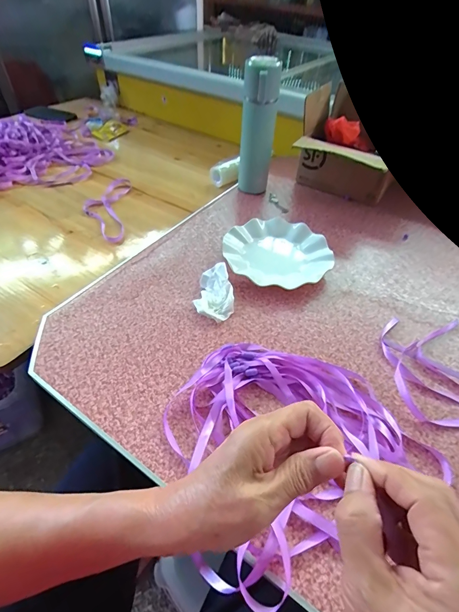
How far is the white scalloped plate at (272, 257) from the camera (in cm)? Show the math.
Opposite edges: (222, 254), (333, 254)
True size ≈ 20.0 cm
Apparent size = 333 − 222 = 111 px
Focal length ≈ 320 px
Depth = focal length × true size ÷ apparent size = 320 × 20.0 ÷ 111 = 57.7 cm
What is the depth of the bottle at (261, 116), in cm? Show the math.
Opposite edges: (263, 55), (255, 194)
True size ≈ 28.4 cm
Apparent size = √((263 − 255)² + (194 − 55)²) = 139 px
Depth = focal length × true size ÷ apparent size = 320 × 28.4 ÷ 139 = 65.4 cm
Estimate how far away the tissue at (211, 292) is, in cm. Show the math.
Opposite edges: (218, 262), (218, 322)
True size ≈ 9.2 cm
Apparent size = 322 − 262 = 60 px
Depth = focal length × true size ÷ apparent size = 320 × 9.2 ÷ 60 = 49.1 cm
